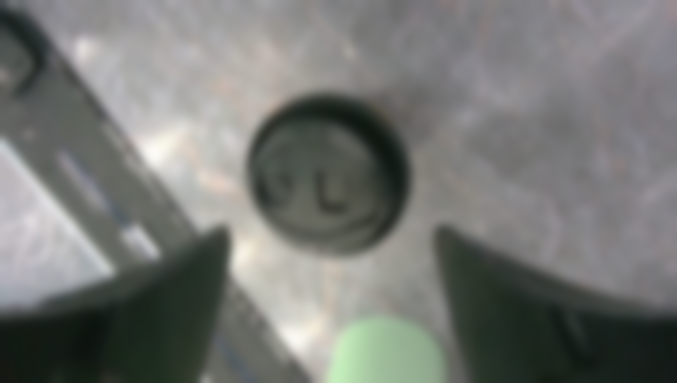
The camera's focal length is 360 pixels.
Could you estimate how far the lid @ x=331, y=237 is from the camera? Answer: ~18.3 centimeters
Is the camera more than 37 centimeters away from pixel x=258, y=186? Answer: No
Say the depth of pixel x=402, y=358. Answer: ~28.2 centimeters
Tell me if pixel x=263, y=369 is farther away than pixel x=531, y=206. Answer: Yes
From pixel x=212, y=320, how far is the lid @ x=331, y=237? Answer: ~7.4 centimeters
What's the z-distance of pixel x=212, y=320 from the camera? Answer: ~12.7 centimeters
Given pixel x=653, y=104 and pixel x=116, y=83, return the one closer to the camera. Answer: Pixel x=653, y=104
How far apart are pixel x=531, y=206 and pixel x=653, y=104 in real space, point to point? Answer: ~9.2 centimeters
